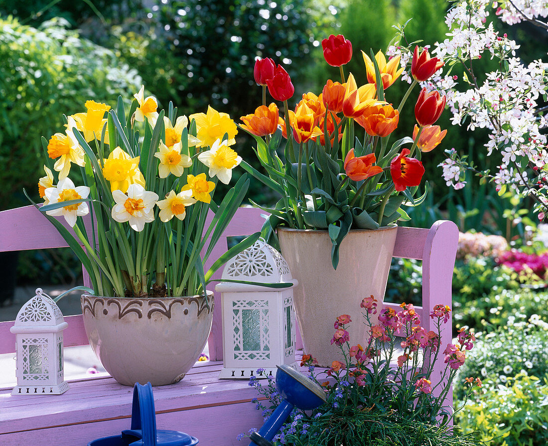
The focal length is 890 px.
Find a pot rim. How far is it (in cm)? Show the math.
Pixel: (151, 298)
Edge pixels: (80, 297), (212, 296)
Apparent span = sqrt((212 - 80)^2 + (297 - 296)^2) = 132 px
Actual span ≈ 23.7 cm
Depth = focal length * actual span / apparent span = 890 * 23.7 / 132 = 159.8 cm
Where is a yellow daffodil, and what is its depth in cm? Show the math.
Pixel: (66, 150)
Edge pixels: (63, 178), (69, 116)
Apparent span = sqrt((69 - 63)^2 + (178 - 116)^2) = 62 px
Actual span ≈ 10.6 cm
Depth = focal length * actual span / apparent span = 890 * 10.6 / 62 = 152.2 cm
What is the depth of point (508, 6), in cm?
194.5
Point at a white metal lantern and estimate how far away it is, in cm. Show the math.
Pixel: (256, 313)
Edge pixels: (253, 374), (259, 238)
Apparent span = sqrt((259 - 253)^2 + (374 - 238)^2) = 136 px
Actual span ≈ 24.1 cm
Depth = focal length * actual span / apparent span = 890 * 24.1 / 136 = 157.7 cm
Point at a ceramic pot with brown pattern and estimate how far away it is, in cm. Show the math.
Pixel: (148, 336)
Edge pixels: (87, 336), (208, 335)
Apparent span = sqrt((208 - 87)^2 + (336 - 335)^2) = 121 px
Actual span ≈ 20.5 cm
Depth = focal length * actual span / apparent span = 890 * 20.5 / 121 = 150.8 cm
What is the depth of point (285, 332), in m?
1.57
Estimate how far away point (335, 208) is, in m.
1.59
